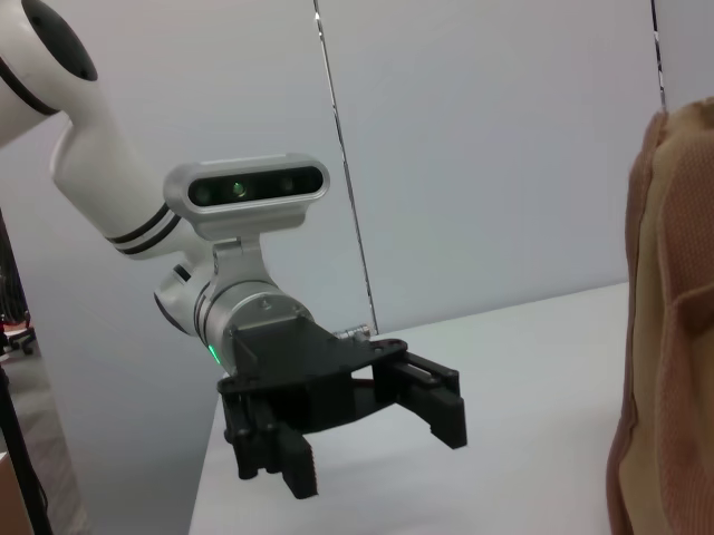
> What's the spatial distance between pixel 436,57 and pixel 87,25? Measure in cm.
Best guess: 40 cm.
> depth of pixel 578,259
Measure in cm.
86 cm or so.
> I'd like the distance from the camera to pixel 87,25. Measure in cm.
About 76 cm.
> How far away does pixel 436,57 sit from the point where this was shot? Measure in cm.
It's roughly 79 cm from the lens.
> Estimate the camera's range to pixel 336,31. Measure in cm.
Somewhere near 78 cm.
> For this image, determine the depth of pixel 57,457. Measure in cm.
Close to 208 cm.
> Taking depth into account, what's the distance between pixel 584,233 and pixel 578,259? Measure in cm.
Looks like 3 cm.
